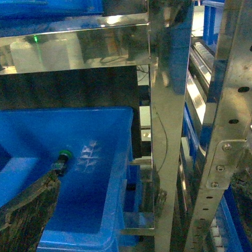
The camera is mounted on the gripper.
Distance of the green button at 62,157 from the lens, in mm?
Around 604 millimetres.
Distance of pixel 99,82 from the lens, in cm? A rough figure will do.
Roughly 51 centimetres.
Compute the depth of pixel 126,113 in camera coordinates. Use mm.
Looks like 523 millimetres.
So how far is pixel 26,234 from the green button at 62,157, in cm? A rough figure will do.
They're about 55 centimetres apart.
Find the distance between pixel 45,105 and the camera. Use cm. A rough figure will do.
57 centimetres from the camera.
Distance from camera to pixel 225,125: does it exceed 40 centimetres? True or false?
false
